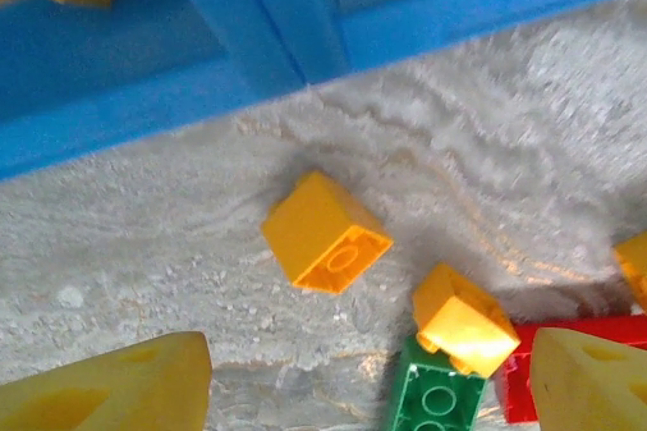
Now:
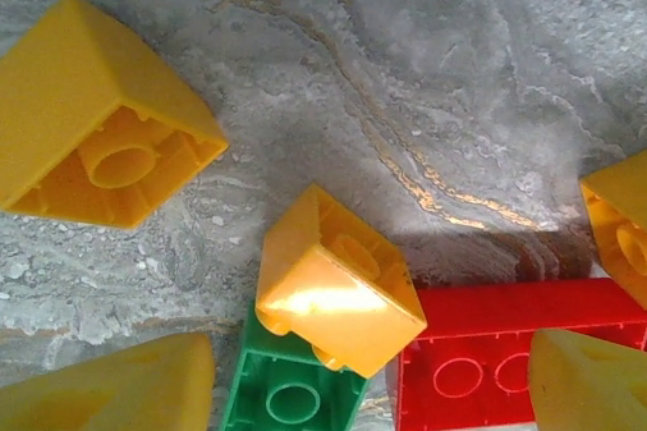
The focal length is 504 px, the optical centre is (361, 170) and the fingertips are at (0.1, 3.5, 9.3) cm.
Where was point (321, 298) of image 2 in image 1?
[455, 326]
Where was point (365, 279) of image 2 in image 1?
[480, 314]
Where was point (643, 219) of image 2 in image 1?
out of view
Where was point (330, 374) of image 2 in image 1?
[462, 379]
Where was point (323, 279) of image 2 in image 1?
[456, 314]
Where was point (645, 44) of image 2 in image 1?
[642, 160]
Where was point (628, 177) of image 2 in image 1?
[644, 243]
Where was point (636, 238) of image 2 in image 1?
out of view
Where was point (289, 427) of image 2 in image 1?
[437, 418]
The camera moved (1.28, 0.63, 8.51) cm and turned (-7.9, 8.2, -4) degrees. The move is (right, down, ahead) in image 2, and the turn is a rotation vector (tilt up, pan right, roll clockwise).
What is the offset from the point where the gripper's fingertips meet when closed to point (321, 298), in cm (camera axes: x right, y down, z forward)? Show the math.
Match in image 1: (455, 326)
Lens distortion: small
Corrected for the turn = (455, 326) rotated by (7.9, -8.2, 4) degrees = (372, 254)
Disparity in x = 372 - 321 = 51 px
Pixels from centre = 372 - 361 = 11 px
Depth = (focal length * move right - pixels from centre * move ahead) / disparity = (504 * 1.28 - 11 * 8.51) / 51 = (645.12 - 93.61) / 51 = 551.51 / 51 = 10.8 cm
Right of the camera = (x - centre x) * depth / focal length = (321 - 361) * 10.8 / 504 = -0.9 cm
Down from the camera = (y - centre y) * depth / focal length = (298 - 170) * 10.8 / 504 = 2.7 cm
From the fingertips = (right, down, depth) - fingertips = (-0.9, 2.7, 10.8) - (0.1, 3.5, 9.3) = (-1.0, -0.8, 1.5) cm
Between the fingers? no
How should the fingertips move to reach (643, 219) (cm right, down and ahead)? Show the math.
Match in image 1: out of view, so can't triangulate
Estimated depth: about 11.1 cm
Right of the camera = (x - centre x) * depth / focal length = (643 - 361) * 11.1 / 504 = 6.2 cm
Down from the camera = (y - centre y) * depth / focal length = (219 - 170) * 11.1 / 504 = 1.1 cm
From the fingertips = (right, down, depth) - fingertips = (6.2, 1.1, 11.1) - (0.1, 3.5, 9.3) = (6.1, -2.4, 1.8) cm
Between the fingers? no
